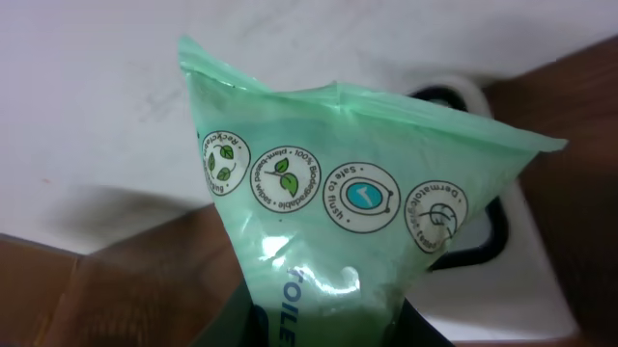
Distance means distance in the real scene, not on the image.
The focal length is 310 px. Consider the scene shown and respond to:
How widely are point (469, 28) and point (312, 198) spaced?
0.634 ft

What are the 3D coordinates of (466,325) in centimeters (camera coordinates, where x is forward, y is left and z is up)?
(14.3, -7.4, -7.1)

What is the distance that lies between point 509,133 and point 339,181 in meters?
0.056

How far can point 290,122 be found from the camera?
7.9cm

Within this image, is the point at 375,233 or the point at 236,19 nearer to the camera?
the point at 375,233

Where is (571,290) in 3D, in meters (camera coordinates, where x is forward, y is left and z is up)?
(0.155, -0.132, -0.059)

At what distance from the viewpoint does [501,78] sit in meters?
0.230

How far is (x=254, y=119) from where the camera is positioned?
0.267 feet

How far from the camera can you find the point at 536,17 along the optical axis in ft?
0.626

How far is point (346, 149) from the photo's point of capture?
0.075 metres

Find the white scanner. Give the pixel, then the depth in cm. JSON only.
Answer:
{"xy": [507, 288], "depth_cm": 12.6}

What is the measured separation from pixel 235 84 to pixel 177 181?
1.151 feet

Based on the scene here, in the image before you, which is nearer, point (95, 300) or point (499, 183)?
point (499, 183)

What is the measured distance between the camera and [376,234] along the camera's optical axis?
0.069 m

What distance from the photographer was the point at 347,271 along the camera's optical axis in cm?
6.6

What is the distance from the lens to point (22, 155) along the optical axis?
38.8 centimetres

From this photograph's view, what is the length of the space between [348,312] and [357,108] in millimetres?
50

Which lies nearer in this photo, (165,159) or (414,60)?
(414,60)
